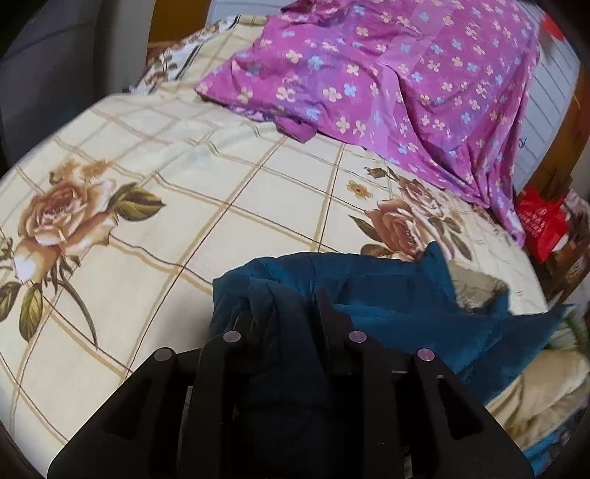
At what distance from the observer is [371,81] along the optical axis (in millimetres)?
455

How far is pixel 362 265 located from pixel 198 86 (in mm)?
546

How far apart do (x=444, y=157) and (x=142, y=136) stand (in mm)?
851

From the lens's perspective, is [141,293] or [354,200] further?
[354,200]

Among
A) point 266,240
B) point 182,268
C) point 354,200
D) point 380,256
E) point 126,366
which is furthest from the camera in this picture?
point 354,200

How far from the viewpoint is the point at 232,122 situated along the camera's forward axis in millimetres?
371

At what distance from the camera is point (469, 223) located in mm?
425

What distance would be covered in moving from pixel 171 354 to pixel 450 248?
40.2 cm

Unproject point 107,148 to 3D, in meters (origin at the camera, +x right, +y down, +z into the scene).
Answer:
(-0.288, -0.143, 0.241)

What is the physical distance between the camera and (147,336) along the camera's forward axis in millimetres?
128

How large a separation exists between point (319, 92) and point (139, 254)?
1.486 ft

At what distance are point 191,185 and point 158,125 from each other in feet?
0.650

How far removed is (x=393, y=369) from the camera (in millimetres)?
65

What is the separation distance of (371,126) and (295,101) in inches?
8.22

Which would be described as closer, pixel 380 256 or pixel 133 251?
pixel 133 251

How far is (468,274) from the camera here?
29.1cm

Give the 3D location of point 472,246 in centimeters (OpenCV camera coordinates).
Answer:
(35.7, 1.3, 35.7)

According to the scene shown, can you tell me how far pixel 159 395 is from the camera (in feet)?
0.154

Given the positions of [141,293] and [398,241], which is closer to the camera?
[141,293]

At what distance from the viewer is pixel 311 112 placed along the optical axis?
422 mm

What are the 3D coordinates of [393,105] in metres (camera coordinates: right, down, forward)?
(0.292, -0.397, 0.544)

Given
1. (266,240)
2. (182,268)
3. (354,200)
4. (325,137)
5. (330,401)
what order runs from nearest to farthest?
(330,401), (182,268), (266,240), (354,200), (325,137)

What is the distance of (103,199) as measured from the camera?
0.623 ft
